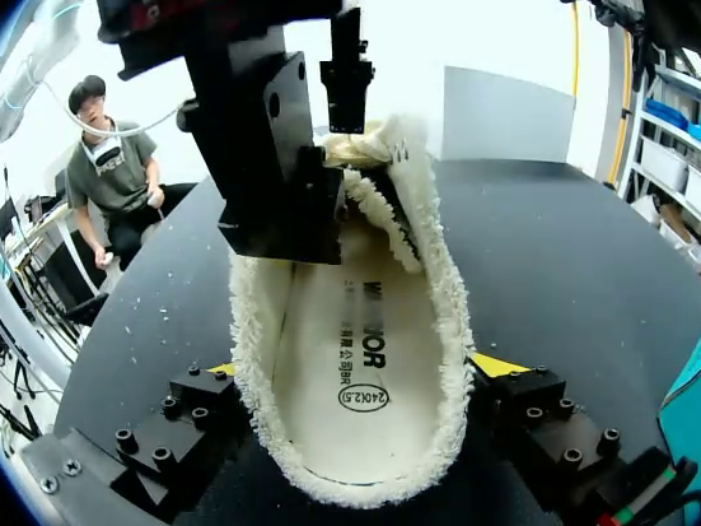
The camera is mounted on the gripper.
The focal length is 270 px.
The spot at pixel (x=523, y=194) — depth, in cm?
It's roughly 25.7 cm from the lens.
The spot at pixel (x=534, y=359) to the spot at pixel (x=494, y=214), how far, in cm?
Estimated: 15.5 cm.
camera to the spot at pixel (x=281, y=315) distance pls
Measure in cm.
Around 11.8 cm.
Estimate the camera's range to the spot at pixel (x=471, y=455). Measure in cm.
Estimated at 8.1 cm.
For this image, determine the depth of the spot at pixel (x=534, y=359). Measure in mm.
Approximately 110 mm.
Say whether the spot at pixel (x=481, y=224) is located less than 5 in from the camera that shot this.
No
